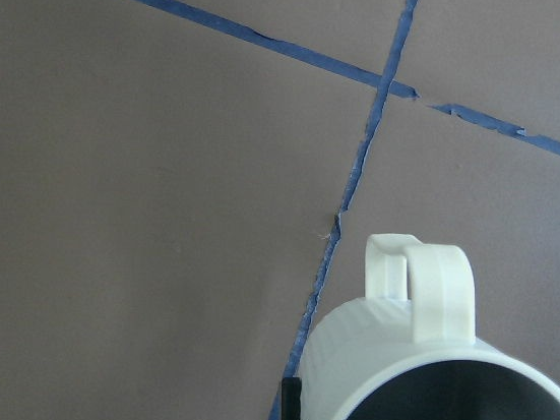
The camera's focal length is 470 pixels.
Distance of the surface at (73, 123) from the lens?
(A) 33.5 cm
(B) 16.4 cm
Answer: A
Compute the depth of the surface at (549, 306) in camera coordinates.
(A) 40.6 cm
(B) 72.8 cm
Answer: A
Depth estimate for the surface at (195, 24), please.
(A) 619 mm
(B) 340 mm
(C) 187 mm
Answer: B
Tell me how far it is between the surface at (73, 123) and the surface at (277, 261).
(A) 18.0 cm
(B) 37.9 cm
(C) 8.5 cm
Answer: A
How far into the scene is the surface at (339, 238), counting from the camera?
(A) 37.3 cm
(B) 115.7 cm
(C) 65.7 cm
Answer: A
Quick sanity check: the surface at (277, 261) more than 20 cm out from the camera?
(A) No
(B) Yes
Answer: B
